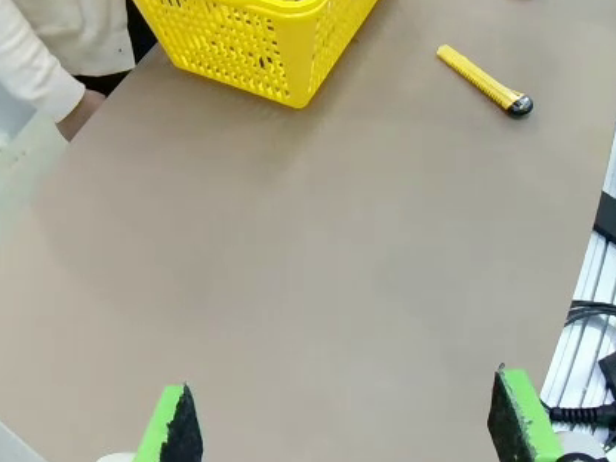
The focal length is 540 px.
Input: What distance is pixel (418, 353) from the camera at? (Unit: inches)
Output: 19.1in.
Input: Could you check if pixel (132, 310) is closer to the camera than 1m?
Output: Yes.
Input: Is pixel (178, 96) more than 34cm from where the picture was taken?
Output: Yes.
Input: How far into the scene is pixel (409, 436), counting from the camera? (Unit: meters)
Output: 0.451m.
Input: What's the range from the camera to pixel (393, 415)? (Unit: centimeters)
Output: 46.0cm.
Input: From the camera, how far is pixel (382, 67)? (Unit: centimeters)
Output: 64.1cm.
